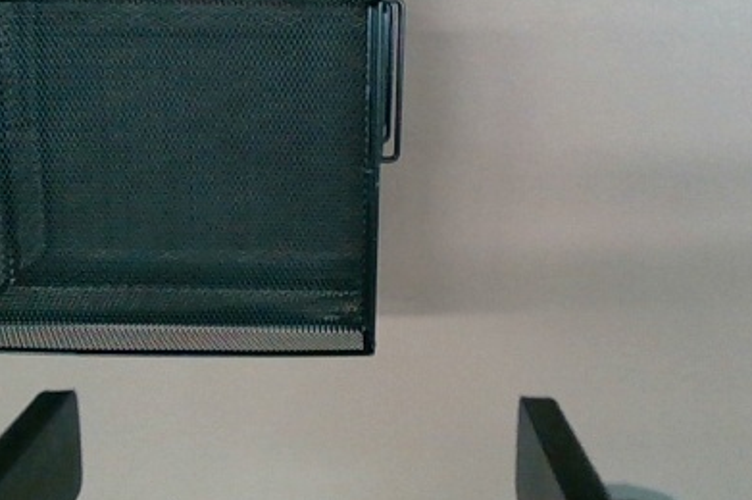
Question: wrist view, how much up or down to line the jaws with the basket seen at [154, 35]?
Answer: up 9 cm

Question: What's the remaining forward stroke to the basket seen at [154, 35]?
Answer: around 38 cm

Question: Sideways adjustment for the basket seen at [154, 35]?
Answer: left 13 cm

